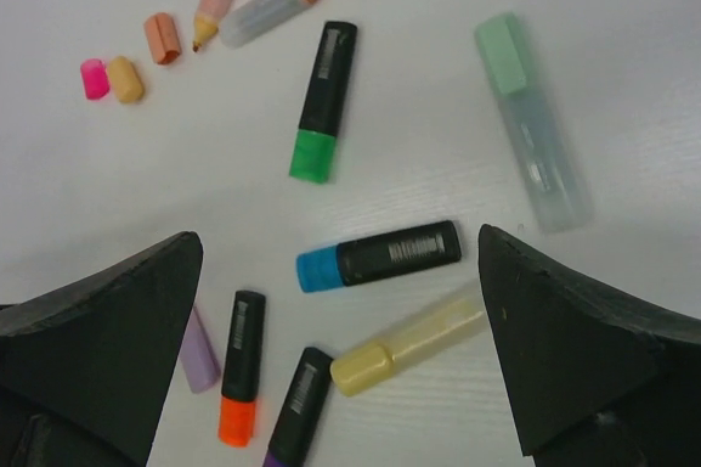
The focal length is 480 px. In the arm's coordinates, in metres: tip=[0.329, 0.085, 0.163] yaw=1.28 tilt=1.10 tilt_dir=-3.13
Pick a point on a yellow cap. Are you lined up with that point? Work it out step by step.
Yellow cap: at (361, 369)
Going straight down, the gripper lands at: (475, 242)
Gap right in the picture ≈ -0.067 m
Gap up in the picture ≈ -0.072 m
Picture right, in the arm's axes = (cos(yaw), sin(yaw)) = (cos(1.28), sin(1.28)) = (0.287, 0.958)
Picture up, in the arm's axes = (-sin(yaw), cos(yaw)) = (-0.958, 0.287)
Move = gap right · picture right + gap up · picture up = -0.067 · (0.287, 0.958) + (-0.072) · (-0.958, 0.287) = (0.050, -0.085) m
Goal = tip + move = (0.329, 0.085) + (0.050, -0.085) = (0.379, 0.000) m
Length of the move = √(0.050² + (-0.085)²) = 0.099 m
Lined up (within 0.02 m)? 0.099 ≥ 0.02, so no
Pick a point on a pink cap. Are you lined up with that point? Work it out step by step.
Pink cap: at (94, 72)
Going straight down, the gripper lands at: (475, 242)
Gap right in the picture ≈ -0.340 m
Gap up in the picture ≈ 0.161 m
Picture right, in the arm's axes = (cos(yaw), sin(yaw)) = (cos(1.28), sin(1.28)) = (0.287, 0.958)
Picture up, in the arm's axes = (-sin(yaw), cos(yaw)) = (-0.958, 0.287)
Move = gap right · picture right + gap up · picture up = -0.340 · (0.287, 0.958) + 0.161 · (-0.958, 0.287) = (-0.252, -0.280) m
Goal = tip + move = (0.329, 0.085) + (-0.252, -0.280) = (0.077, -0.195) m
Length of the move = √((-0.252)² + (-0.280)²) = 0.377 m
Lined up (within 0.02 m)? 0.377 ≥ 0.02, so no
